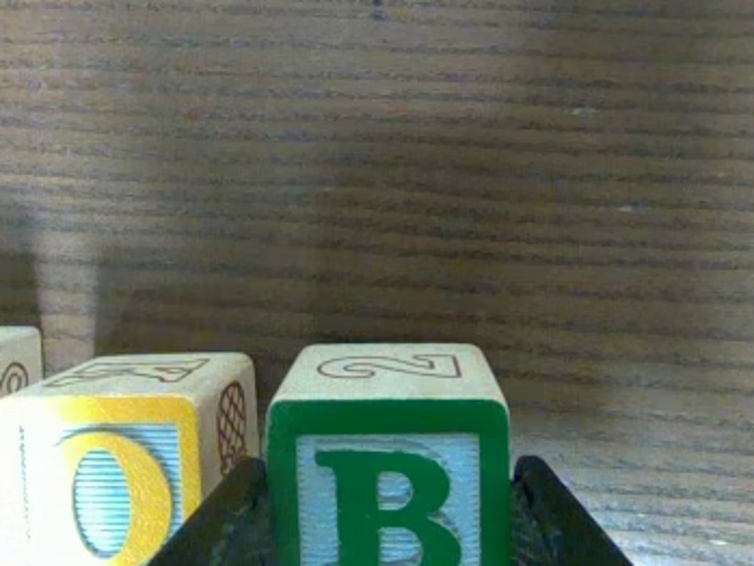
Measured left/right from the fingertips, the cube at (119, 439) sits 34mm to the left.
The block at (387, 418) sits 19mm from the gripper's fingertips.
